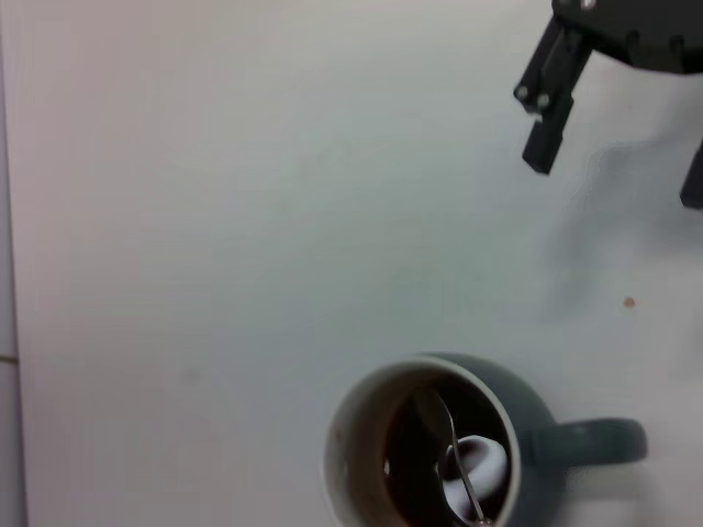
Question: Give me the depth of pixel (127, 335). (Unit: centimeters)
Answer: About 44.4 cm

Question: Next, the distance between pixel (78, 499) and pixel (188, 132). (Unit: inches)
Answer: About 9.9 in

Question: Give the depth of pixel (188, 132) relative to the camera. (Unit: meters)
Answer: About 0.466 m

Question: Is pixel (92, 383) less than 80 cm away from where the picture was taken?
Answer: Yes

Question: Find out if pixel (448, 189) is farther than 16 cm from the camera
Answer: Yes

